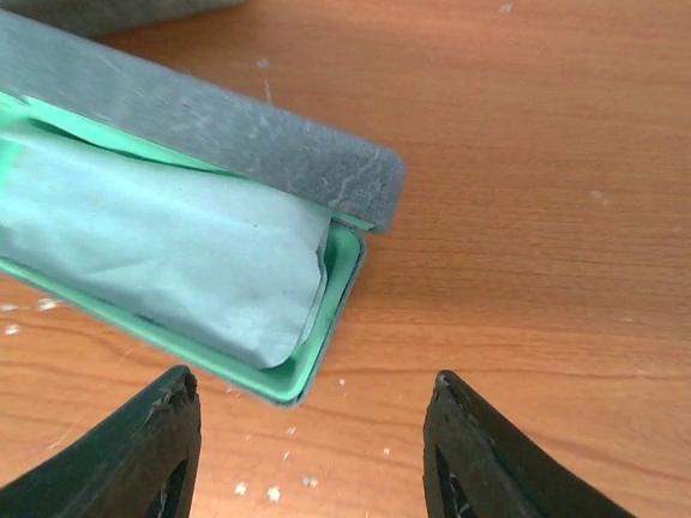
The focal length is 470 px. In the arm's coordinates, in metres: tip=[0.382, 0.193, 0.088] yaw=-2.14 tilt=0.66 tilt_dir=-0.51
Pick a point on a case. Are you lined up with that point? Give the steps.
Case: at (44, 74)
Going straight down, the gripper lands at: (324, 357)
Offset right in the image ≈ -0.061 m
Offset up in the image ≈ 0.070 m
Image right, in the arm's axes = (cos(yaw), sin(yaw)) = (cos(-2.14), sin(-2.14)) = (-0.539, -0.842)
Image up, in the arm's axes = (-sin(yaw), cos(yaw)) = (0.842, -0.539)
Move = offset right × image right + offset up × image up = -0.061 × (-0.539, -0.842) + 0.070 × (0.842, -0.539) = (0.092, 0.014) m
Goal = tip + move = (0.382, 0.193) + (0.092, 0.014) = (0.474, 0.207) m
Distance to move = √(0.092² + 0.014²) = 0.093 m
Lined up (within 0.02 m)? 0.093 ≥ 0.02, so no
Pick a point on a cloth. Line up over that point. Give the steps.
Cloth: at (206, 254)
Going straight down, the gripper lands at: (324, 357)
Offset right in the image ≈ -0.044 m
Offset up in the image ≈ 0.037 m
Image right, in the arm's axes = (cos(yaw), sin(yaw)) = (cos(-2.14), sin(-2.14)) = (-0.539, -0.842)
Image up, in the arm's axes = (-sin(yaw), cos(yaw)) = (0.842, -0.539)
Move = offset right × image right + offset up × image up = -0.044 × (-0.539, -0.842) + 0.037 × (0.842, -0.539) = (0.055, 0.017) m
Goal = tip + move = (0.382, 0.193) + (0.055, 0.017) = (0.437, 0.210) m
Distance to move = √(0.055² + 0.017²) = 0.058 m
Already lined up (within 0.02 m)? 0.058 ≥ 0.02, so no
